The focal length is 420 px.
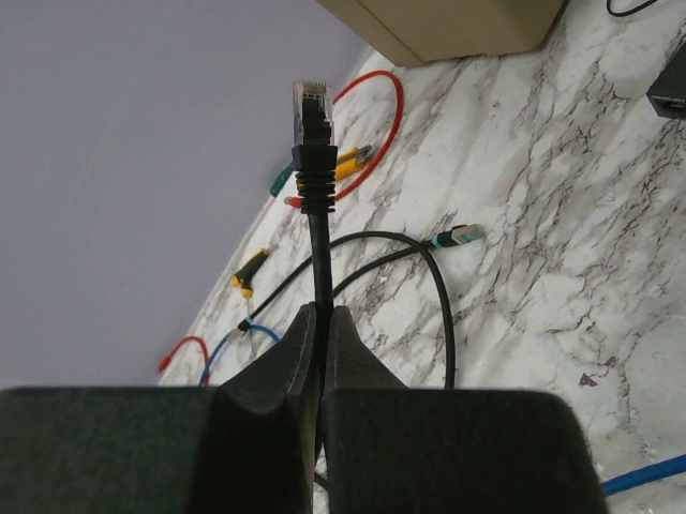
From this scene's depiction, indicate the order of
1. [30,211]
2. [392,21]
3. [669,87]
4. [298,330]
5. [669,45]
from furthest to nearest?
1. [30,211]
2. [392,21]
3. [669,45]
4. [669,87]
5. [298,330]

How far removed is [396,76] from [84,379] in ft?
2.28

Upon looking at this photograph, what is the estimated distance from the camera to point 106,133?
54.2 cm

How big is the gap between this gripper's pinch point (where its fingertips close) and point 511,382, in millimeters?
176

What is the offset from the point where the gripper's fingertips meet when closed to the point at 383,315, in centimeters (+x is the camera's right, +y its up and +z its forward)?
(4.0, -2.9, 23.0)

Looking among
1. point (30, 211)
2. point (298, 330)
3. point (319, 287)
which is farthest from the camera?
point (30, 211)

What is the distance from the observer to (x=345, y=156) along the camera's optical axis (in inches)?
19.77

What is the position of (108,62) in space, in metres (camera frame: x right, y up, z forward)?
(-0.289, 0.243, 0.505)

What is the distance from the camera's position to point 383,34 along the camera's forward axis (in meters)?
0.43

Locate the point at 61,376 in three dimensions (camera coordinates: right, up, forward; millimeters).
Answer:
(-475, -191, 692)

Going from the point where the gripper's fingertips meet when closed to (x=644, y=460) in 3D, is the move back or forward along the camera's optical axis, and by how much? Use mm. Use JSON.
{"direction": "forward", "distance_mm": 57}

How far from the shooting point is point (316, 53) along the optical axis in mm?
595

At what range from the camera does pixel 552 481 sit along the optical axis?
30mm

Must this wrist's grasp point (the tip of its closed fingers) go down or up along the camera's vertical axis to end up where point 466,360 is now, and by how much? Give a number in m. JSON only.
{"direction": "down", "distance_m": 0.051}

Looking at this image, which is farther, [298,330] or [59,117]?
[59,117]

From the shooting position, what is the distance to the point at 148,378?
2.504 ft

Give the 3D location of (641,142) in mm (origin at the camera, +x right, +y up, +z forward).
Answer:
(186, 75, 263)

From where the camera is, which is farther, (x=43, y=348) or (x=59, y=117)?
(x=43, y=348)

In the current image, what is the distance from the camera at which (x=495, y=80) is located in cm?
38.0

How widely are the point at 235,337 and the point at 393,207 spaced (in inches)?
11.76

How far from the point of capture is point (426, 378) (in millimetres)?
320

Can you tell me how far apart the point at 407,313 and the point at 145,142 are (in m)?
0.44

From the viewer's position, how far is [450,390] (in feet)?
0.11

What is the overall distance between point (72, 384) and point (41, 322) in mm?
139

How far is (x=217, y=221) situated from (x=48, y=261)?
0.788 feet

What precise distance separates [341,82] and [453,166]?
31.9cm

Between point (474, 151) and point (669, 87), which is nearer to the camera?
point (669, 87)
